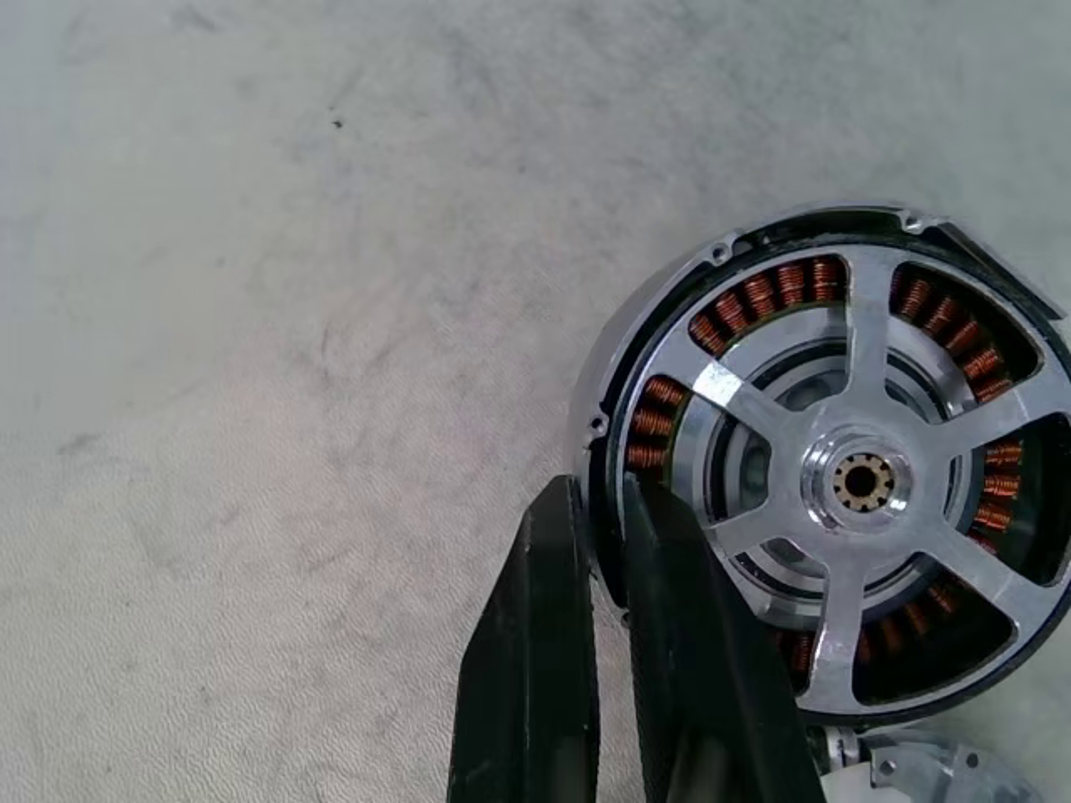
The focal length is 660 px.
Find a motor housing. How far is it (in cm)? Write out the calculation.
Position in the image: (837, 485)
Endpoints: (819, 208), (819, 718)
Size in the image = 718 - 208 = 510 px
Physical size ~ 7.3 cm
Depth = focal length * physical size / size in the image = 660 * 7.3 / 510 = 9.4 cm
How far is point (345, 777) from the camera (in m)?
0.112
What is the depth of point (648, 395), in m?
0.096
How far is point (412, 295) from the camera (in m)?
0.131
